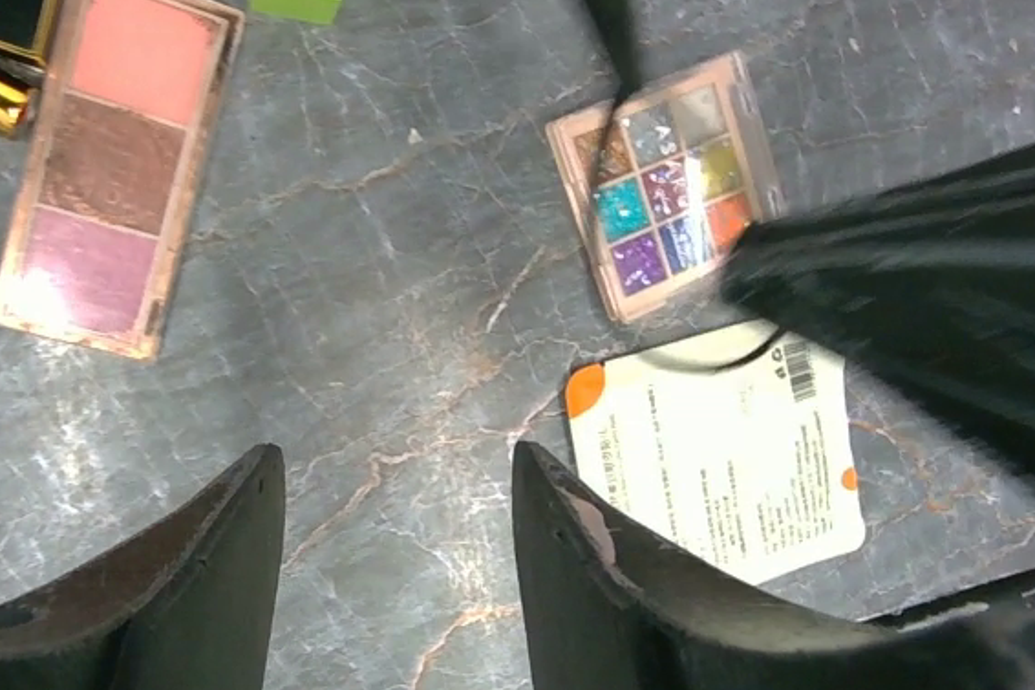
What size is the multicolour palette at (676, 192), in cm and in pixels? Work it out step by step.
Actual size ≈ 6.5 cm
Edges: (640, 95), (707, 273)
Size in the image = √((707 − 640)² + (273 − 95)²) = 190 px
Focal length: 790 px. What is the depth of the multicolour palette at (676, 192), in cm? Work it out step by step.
Depth = focal length × actual size / size in the image = 790 × 6.5 / 190 = 27.0 cm
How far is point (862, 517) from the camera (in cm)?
31.2
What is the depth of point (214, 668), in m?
0.093
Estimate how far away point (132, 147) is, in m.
0.222
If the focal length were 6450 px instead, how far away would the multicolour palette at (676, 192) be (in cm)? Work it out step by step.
Depth = focal length × actual size / size in the image = 6450 × 6.5 / 190 = 220.7 cm
